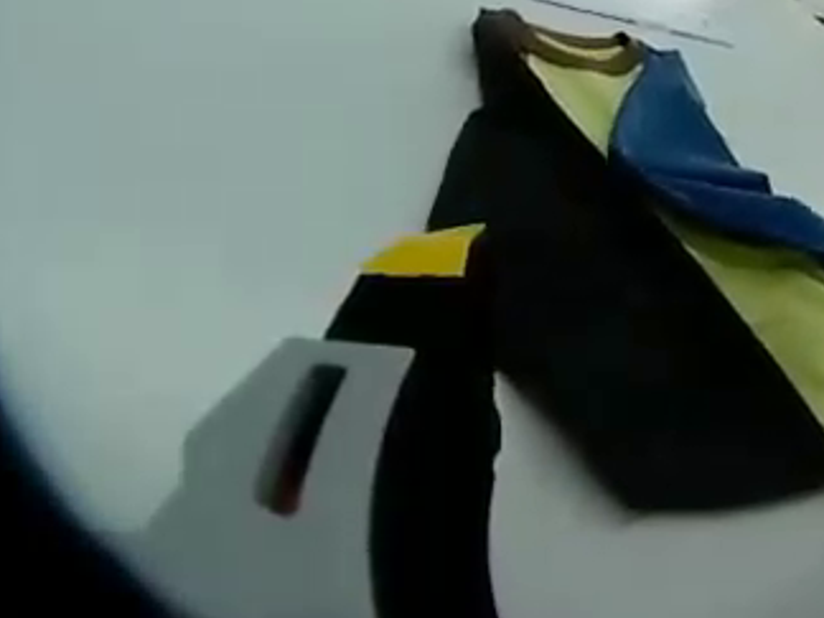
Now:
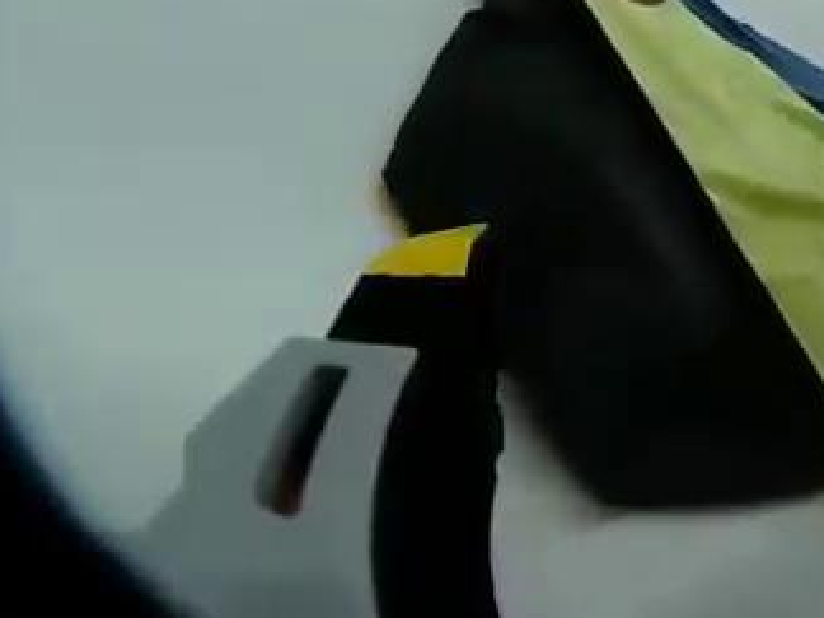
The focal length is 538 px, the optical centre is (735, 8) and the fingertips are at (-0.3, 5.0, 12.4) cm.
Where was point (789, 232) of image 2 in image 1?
[760, 273]
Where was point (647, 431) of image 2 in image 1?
[647, 439]
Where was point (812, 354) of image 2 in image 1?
[790, 375]
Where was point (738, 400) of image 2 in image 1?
[723, 413]
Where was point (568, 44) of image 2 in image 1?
[533, 123]
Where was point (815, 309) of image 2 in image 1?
[789, 336]
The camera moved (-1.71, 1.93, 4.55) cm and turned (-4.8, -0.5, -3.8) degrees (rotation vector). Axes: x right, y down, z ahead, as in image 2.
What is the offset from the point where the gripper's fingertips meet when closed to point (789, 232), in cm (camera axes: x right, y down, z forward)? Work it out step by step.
Match in image 1: (760, 273)
Lens distortion: too large to triangulate
Depth by eye ≈ 26.4 cm
Right of the camera ≈ 2.9 cm
Down from the camera ≈ 11.8 cm
From the fingertips = (right, down, depth) − fingertips = (2.9, 11.8, 26.4) − (-0.3, 5.0, 12.4) = (3.2, 6.8, 14.0) cm
Between the fingers? no
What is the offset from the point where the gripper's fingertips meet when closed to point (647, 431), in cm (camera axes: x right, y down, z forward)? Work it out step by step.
Match in image 1: (647, 439)
Lens distortion: too large to triangulate
Depth by eye ≈ 13.5 cm
Right of the camera ≈ -2.9 cm
Down from the camera ≈ 14.0 cm
From the fingertips = (right, down, depth) − fingertips = (-2.9, 14.0, 13.5) − (-0.3, 5.0, 12.4) = (-2.6, 9.0, 1.1) cm
Between the fingers? no
